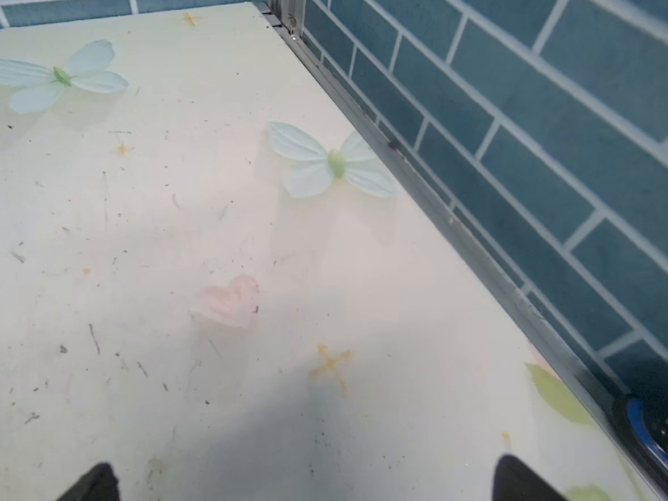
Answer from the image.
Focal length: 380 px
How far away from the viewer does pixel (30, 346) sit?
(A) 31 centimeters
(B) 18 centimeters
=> B
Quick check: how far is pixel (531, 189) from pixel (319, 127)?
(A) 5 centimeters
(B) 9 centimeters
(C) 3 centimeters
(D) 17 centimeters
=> D
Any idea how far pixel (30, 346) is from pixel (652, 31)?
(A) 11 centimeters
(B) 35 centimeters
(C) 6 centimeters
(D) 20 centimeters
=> B
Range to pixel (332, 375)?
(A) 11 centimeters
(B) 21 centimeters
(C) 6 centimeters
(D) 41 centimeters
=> B
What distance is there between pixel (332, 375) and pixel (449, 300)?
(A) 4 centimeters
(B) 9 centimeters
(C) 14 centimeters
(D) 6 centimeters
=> B
